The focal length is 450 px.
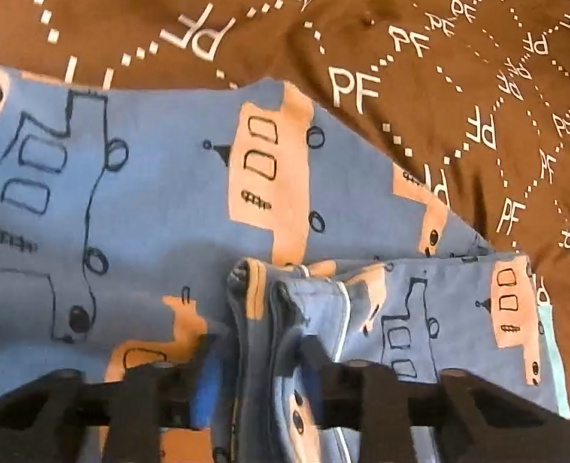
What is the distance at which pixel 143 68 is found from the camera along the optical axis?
0.184 m

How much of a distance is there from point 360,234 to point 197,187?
0.288ft

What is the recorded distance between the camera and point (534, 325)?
253mm

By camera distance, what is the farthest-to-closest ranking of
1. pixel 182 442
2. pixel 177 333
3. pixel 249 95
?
1. pixel 249 95
2. pixel 177 333
3. pixel 182 442

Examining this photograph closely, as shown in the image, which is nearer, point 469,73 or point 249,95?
point 249,95

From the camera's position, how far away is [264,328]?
0.148 m

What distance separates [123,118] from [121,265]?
0.176ft

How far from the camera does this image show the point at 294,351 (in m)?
0.140

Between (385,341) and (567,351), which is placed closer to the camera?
(385,341)

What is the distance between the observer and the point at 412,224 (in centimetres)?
23.8

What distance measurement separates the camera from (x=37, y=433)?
0.064m

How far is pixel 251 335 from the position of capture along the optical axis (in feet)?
0.479

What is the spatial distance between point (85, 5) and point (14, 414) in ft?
0.521

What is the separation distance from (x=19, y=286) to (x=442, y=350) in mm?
203

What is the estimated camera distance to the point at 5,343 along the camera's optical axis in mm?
115

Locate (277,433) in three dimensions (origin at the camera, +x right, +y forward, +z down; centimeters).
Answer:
(-0.2, 13.4, 6.6)

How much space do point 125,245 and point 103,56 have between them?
0.085 m

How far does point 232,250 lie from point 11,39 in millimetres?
125

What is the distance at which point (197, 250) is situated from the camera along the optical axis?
0.568 feet

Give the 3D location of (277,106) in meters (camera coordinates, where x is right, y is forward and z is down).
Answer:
(-0.003, 0.203, -0.058)

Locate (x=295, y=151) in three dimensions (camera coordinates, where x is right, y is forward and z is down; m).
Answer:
(0.005, 0.207, -0.037)

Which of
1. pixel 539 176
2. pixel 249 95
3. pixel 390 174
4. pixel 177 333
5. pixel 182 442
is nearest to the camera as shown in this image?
pixel 182 442

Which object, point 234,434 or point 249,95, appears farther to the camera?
point 249,95
